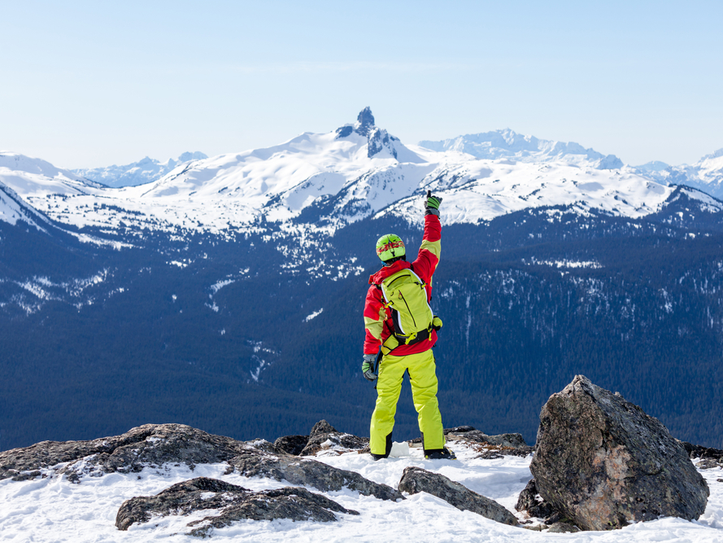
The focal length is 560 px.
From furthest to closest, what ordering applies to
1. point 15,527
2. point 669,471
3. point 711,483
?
point 711,483
point 669,471
point 15,527

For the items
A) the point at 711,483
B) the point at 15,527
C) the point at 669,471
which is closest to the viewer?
the point at 15,527

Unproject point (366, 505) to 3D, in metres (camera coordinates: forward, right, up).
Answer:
(9.56, 0.08, -3.96)

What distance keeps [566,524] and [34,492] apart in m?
9.05

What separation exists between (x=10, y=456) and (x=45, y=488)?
165 cm

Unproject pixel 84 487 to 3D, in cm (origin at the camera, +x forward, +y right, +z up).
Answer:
(968, -472, -369)

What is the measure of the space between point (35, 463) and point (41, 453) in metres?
0.67

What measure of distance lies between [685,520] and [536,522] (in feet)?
8.22

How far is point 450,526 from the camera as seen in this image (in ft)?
27.6

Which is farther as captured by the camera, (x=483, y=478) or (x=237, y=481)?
(x=483, y=478)

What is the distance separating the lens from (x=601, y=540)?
319 inches

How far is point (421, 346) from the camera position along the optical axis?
13.2 meters

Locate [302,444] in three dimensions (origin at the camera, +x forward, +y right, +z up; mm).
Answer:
(19635, -2030, -6043)

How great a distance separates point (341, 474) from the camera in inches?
419

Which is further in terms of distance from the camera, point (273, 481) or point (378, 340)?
point (378, 340)

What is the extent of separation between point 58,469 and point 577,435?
9.50 meters

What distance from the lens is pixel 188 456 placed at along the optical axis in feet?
37.2

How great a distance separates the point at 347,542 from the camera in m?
7.53

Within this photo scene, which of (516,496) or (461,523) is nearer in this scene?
(461,523)

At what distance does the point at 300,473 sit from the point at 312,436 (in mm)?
9122

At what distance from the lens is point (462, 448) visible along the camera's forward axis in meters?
16.6

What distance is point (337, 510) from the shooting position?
8991 millimetres

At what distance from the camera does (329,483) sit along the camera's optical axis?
410 inches
